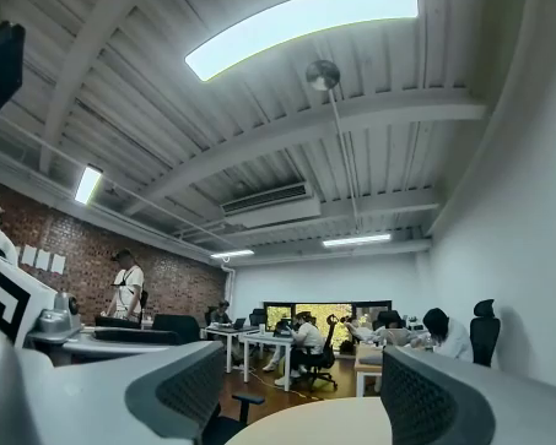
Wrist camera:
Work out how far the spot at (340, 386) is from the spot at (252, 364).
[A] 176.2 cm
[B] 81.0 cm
[A]

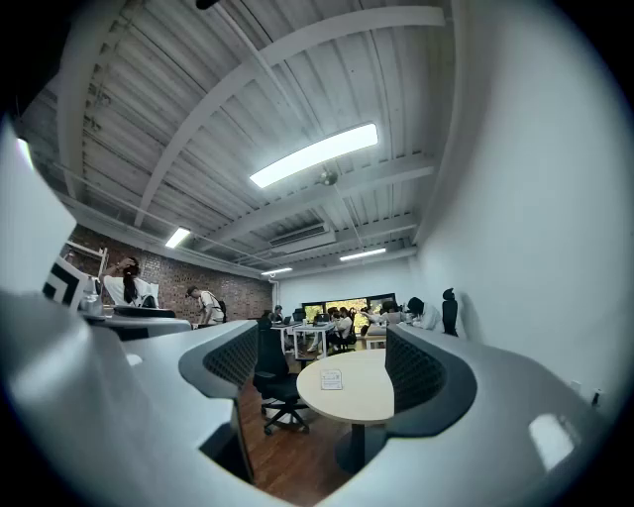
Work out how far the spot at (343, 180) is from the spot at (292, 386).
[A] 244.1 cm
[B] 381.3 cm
[A]

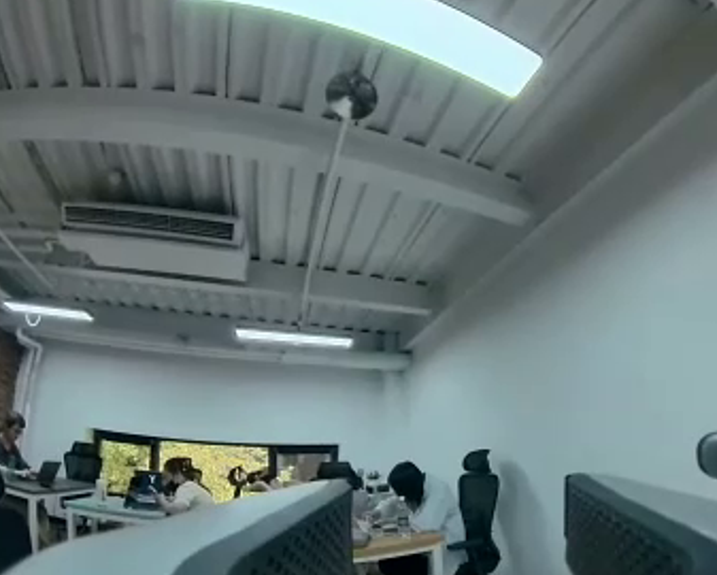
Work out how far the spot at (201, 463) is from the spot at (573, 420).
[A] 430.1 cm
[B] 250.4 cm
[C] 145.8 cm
[A]

